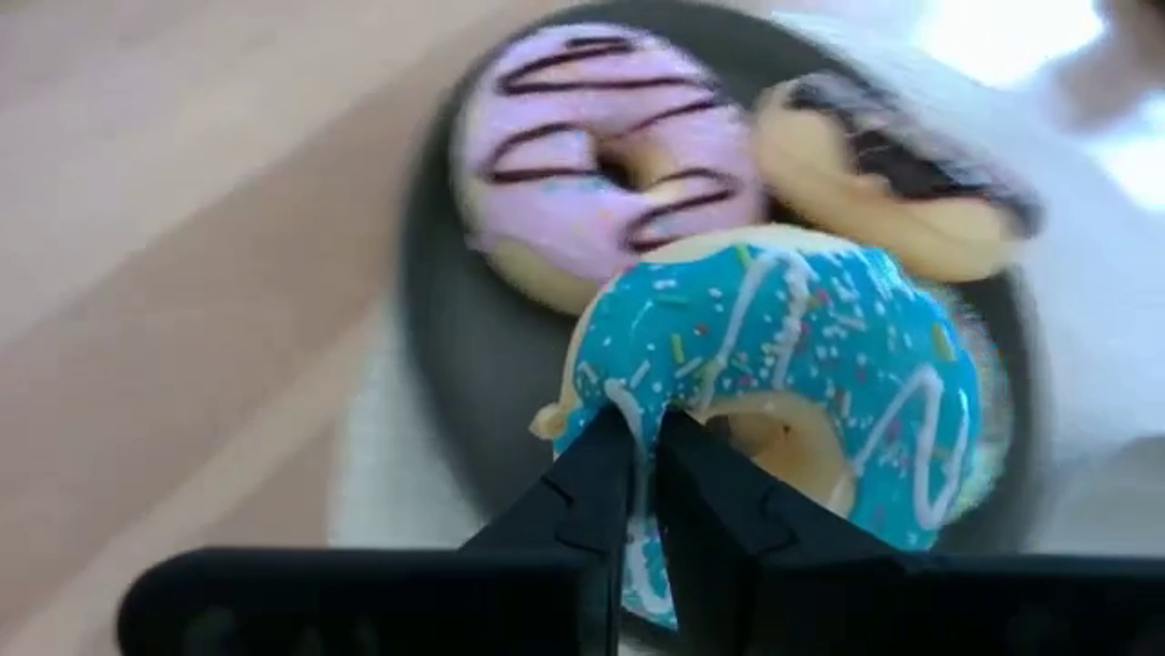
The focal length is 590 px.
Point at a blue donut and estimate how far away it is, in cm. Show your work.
Pixel: (754, 319)
Opposite edges: (587, 313), (979, 423)
Size in the image = sqrt((979 - 587)**2 + (423 - 313)**2) = 407 px
Actual size ~ 7.7 cm
Distance from the camera = focal length * actual size / size in the image = 590 * 7.7 / 407 = 11.2 cm
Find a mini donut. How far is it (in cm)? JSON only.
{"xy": [592, 93], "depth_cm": 15.1}
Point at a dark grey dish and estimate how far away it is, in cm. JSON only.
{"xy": [486, 339], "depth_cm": 14.7}
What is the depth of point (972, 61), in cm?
27.1
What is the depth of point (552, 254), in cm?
13.7
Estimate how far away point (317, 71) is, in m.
0.167
